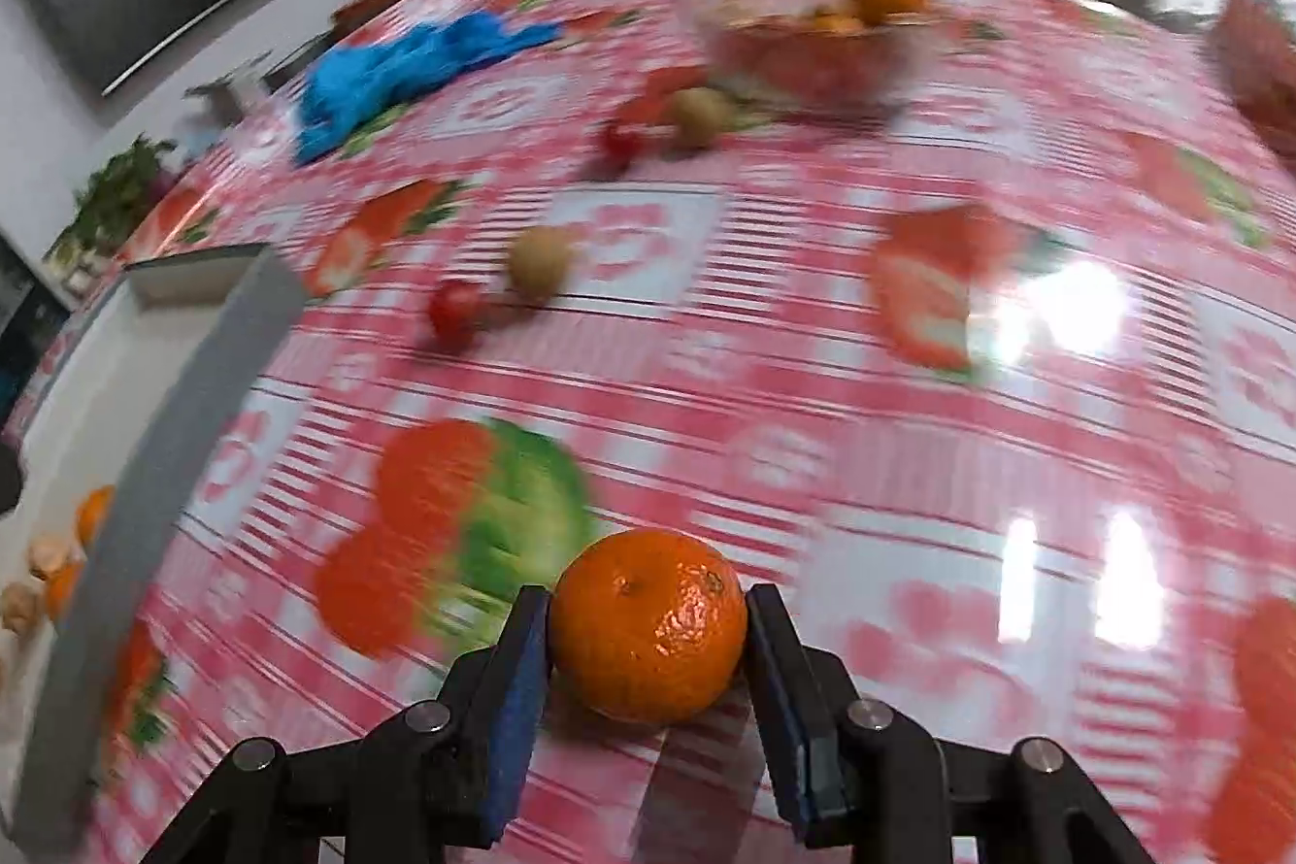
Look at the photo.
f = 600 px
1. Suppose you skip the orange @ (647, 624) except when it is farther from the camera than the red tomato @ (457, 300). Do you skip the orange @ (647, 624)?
yes
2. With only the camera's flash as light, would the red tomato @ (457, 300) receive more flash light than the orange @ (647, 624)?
no
